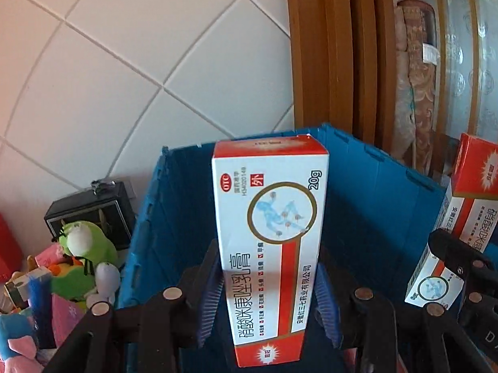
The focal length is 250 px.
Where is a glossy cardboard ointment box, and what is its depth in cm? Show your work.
Position in the image: (270, 245)
Edges: (220, 255), (319, 248)
Size in pixels = √((319 − 220)² + (255 − 248)²) = 99 px
Real size ≈ 4.1 cm
Depth = focal length × real size ÷ size in pixels = 250 × 4.1 ÷ 99 = 10.4 cm
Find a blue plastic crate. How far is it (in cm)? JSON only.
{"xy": [370, 185], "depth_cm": 41.7}
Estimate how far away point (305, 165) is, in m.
0.087
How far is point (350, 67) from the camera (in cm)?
73.8
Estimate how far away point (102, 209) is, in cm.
55.5
